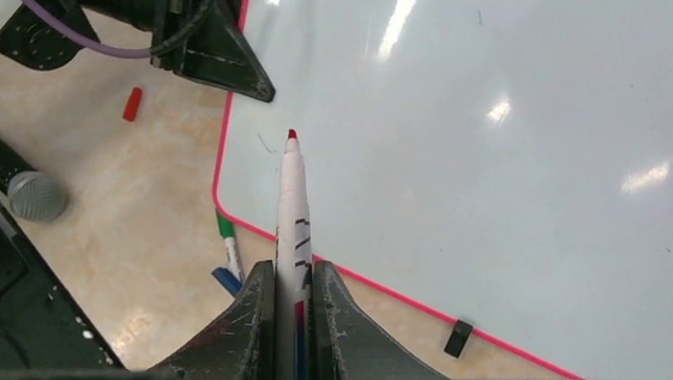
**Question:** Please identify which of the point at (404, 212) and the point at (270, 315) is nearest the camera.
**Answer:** point at (270, 315)

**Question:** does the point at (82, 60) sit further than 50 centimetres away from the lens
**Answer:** yes

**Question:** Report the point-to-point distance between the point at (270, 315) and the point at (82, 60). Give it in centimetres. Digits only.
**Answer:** 62.8

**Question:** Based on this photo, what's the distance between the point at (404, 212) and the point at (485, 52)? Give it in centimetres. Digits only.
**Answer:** 13.5

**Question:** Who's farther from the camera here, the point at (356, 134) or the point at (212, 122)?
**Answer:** point at (212, 122)

